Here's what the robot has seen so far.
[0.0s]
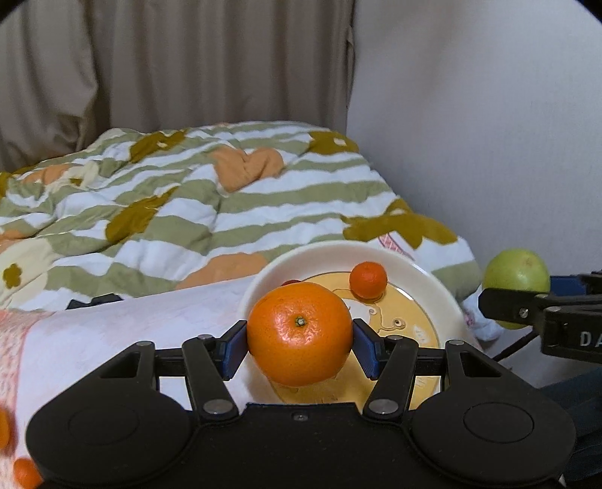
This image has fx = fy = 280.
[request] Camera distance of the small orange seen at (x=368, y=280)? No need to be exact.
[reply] 253 millimetres
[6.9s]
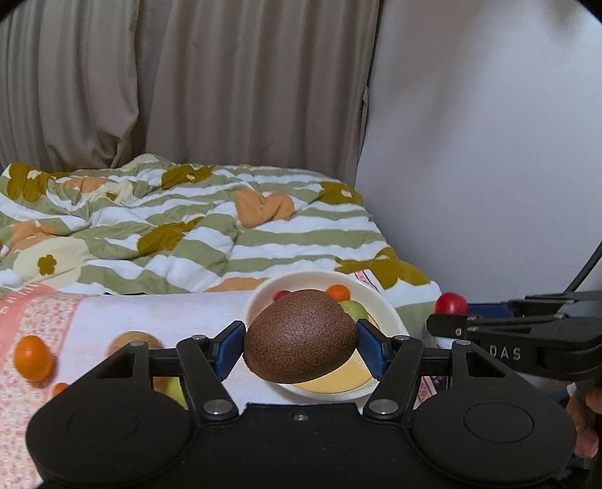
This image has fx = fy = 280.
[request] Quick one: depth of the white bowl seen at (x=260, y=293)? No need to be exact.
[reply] 354 millimetres
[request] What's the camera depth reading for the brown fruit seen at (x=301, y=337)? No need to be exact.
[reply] 128 millimetres
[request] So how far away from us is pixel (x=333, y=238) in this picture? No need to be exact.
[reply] 860 millimetres
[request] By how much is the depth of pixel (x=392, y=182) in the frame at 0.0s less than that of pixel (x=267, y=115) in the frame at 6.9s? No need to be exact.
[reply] 244 millimetres
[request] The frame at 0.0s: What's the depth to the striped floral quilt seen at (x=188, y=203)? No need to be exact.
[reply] 589 millimetres
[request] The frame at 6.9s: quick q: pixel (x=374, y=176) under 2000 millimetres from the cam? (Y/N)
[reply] Y
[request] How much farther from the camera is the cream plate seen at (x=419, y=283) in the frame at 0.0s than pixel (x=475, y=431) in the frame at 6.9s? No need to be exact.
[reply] 219 millimetres
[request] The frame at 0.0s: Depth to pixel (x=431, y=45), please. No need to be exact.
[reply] 584 millimetres
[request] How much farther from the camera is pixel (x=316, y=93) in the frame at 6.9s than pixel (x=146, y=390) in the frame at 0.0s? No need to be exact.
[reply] 1155 millimetres
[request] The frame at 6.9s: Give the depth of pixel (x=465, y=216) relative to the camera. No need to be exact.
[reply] 729 millimetres
